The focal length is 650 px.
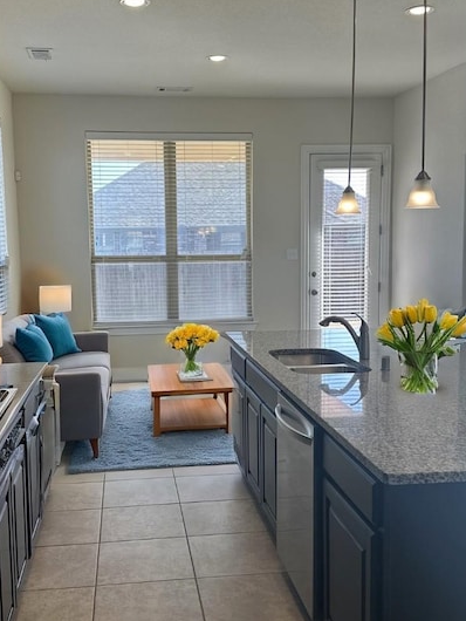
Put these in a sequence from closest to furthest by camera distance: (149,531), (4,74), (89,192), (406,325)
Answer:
(406,325)
(149,531)
(4,74)
(89,192)

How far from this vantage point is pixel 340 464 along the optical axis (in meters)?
2.06

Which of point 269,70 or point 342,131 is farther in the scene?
point 342,131

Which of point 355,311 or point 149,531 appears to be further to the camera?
point 355,311

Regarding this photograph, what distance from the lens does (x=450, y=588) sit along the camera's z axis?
1.79 metres

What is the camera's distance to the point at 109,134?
6.57 m

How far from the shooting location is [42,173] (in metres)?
6.49

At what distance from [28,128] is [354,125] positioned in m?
3.47

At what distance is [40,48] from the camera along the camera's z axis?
4.83 metres

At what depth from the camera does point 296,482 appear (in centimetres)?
254

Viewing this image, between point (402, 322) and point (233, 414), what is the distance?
6.48ft

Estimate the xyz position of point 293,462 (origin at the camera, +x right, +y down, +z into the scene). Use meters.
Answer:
(0.24, 0.60, 2.58)

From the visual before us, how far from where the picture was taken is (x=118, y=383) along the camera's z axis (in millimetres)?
6730

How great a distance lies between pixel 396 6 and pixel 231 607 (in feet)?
11.8

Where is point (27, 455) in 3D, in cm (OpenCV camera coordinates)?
(-92, 65, 290)

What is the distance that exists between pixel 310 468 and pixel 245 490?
171 centimetres

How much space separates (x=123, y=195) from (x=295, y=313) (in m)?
2.23

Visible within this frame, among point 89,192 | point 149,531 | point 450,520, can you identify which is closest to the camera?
point 450,520

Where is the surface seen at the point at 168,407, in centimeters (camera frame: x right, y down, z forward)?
(-56, 83, 554)

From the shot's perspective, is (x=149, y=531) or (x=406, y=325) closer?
(x=406, y=325)

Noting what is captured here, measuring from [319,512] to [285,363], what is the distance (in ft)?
3.97

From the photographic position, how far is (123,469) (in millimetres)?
4268

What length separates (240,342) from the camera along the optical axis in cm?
378
